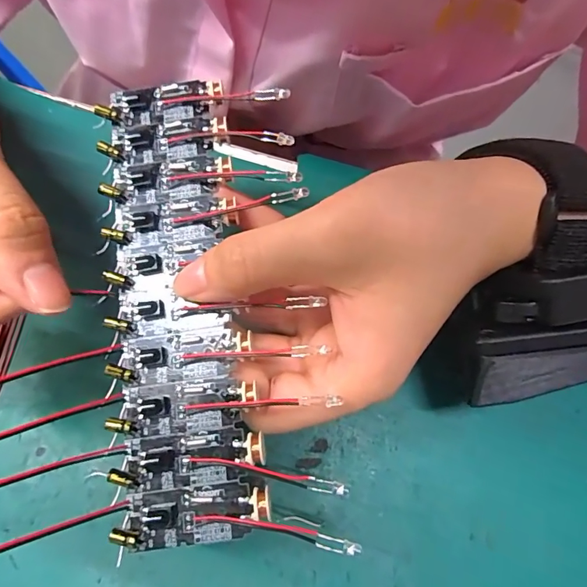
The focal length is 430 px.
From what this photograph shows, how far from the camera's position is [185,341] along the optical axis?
141mm

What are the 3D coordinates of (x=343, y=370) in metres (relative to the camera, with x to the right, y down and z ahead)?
(0.015, 0.023, 0.131)

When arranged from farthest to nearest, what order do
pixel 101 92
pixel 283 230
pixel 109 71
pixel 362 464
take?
pixel 101 92, pixel 109 71, pixel 362 464, pixel 283 230

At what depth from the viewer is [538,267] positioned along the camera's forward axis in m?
0.134

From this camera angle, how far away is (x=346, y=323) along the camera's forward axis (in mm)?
131

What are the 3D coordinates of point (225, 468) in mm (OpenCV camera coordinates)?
(-21, 53, 130)

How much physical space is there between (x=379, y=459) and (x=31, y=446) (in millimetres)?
142

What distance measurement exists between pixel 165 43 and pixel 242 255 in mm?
154

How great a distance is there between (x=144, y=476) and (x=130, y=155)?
0.361ft

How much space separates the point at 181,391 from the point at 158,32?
0.177 m

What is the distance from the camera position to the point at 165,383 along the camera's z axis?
138 millimetres

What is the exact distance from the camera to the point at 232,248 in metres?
0.125

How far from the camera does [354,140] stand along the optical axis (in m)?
0.250

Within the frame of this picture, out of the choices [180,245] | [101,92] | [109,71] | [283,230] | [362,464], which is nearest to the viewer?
[283,230]

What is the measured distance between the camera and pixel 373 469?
0.175 metres

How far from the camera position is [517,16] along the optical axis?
0.167 m

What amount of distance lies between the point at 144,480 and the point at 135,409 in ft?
0.070

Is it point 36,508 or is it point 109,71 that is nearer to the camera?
point 36,508

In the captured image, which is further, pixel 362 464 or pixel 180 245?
pixel 362 464

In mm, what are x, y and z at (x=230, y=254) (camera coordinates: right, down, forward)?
(-18, -11, 125)

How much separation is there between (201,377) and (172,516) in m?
0.041

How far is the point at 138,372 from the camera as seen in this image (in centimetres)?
13.9
